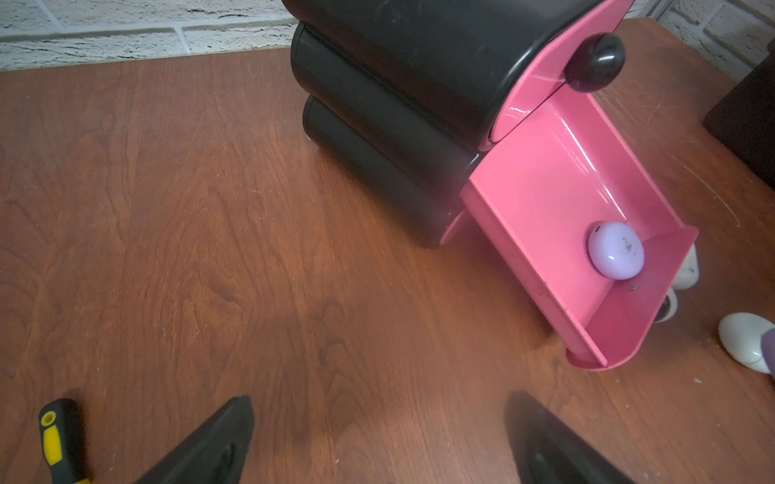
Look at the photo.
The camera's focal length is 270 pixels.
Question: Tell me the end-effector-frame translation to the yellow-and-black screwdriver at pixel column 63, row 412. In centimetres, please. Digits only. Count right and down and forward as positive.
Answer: -22.2, 9.2, 5.7

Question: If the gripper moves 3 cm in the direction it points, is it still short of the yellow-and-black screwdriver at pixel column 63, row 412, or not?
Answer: Yes.

